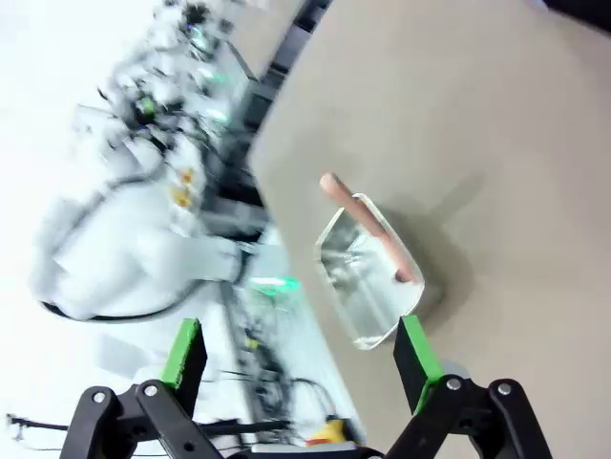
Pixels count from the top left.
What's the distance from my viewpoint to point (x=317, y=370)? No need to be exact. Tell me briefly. Roughly 0.79 metres.
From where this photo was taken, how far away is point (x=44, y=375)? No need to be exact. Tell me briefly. The camera is 1.76 metres from point (x=44, y=375).
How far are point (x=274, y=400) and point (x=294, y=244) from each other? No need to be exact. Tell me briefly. Looks like 0.50 metres.
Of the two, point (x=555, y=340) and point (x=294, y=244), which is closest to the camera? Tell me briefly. Point (x=555, y=340) is nearer.
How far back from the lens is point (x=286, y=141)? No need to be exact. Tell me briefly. Roughly 0.77 metres.
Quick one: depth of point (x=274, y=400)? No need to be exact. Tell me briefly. The depth is 0.90 metres.
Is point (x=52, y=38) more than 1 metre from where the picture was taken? yes
